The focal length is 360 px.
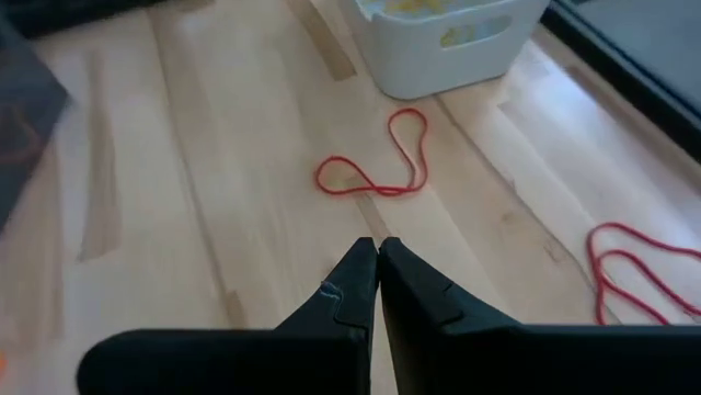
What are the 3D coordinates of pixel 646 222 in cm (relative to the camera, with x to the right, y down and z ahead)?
(20.3, 1.9, 23.9)

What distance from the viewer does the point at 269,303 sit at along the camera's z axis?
8.98 inches

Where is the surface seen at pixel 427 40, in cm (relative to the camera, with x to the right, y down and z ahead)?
(5.5, -10.7, 24.5)

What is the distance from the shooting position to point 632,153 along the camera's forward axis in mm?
266

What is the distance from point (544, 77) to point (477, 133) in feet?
0.296

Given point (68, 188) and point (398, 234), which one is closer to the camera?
point (398, 234)

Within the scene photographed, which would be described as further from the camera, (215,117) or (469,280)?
(215,117)

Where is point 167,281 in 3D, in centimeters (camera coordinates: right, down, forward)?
(-12.2, 5.8, 23.9)

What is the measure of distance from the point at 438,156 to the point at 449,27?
0.090m

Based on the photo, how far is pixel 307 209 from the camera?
25.9 cm

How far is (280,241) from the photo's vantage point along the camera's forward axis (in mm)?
248

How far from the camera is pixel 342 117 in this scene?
29.8 centimetres

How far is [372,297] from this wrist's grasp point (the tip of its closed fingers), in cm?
4.0

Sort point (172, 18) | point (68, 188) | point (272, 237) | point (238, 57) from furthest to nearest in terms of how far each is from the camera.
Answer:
point (172, 18) > point (238, 57) > point (68, 188) > point (272, 237)

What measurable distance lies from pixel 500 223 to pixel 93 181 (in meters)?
0.312

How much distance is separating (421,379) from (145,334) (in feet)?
0.170

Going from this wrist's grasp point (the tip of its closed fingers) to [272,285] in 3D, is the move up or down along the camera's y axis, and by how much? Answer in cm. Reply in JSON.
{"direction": "down", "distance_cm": 4.1}

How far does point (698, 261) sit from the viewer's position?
22.4cm

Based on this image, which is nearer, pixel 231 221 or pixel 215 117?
pixel 231 221

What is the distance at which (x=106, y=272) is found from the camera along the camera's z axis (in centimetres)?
24.4

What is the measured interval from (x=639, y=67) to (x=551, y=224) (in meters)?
0.163

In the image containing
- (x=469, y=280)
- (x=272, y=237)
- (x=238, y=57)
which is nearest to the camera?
(x=469, y=280)

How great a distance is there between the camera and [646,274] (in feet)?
0.730

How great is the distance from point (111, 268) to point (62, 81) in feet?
0.711

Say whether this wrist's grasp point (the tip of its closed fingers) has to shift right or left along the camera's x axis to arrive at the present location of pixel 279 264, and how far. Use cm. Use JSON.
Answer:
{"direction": "left", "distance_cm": 5.6}

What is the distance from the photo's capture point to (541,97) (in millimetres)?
297

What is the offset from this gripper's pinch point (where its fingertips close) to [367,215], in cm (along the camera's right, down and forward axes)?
(0.3, -0.4, 14.5)
